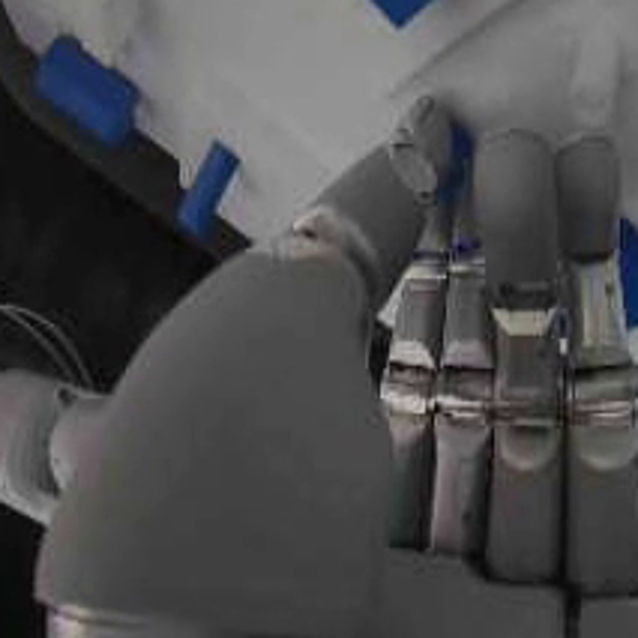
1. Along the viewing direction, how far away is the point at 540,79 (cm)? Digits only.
8.3
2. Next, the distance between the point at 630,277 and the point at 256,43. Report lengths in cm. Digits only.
13.9
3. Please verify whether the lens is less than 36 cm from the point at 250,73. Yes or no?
yes
